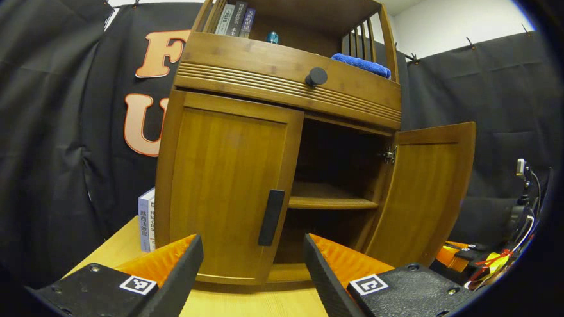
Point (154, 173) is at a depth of 83.2 cm.
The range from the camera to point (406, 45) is 133.8 cm.
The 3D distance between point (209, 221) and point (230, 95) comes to 30.3 cm.
